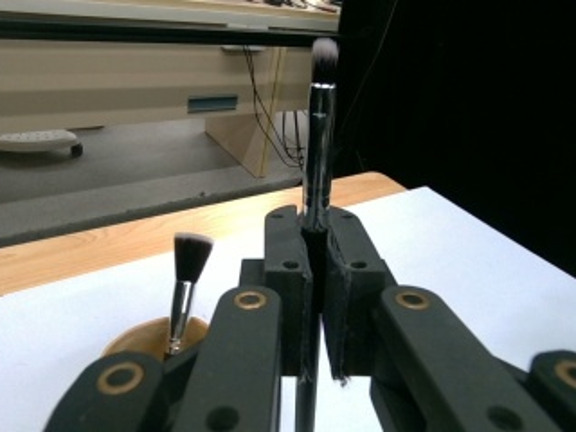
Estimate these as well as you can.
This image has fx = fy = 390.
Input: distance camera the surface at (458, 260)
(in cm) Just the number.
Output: 49.9
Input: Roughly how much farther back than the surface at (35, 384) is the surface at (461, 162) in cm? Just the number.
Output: 110.9
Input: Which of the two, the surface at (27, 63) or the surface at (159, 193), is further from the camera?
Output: surface at (159, 193)
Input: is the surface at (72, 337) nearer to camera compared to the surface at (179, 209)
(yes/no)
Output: Yes
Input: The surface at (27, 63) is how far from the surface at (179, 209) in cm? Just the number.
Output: 69.4
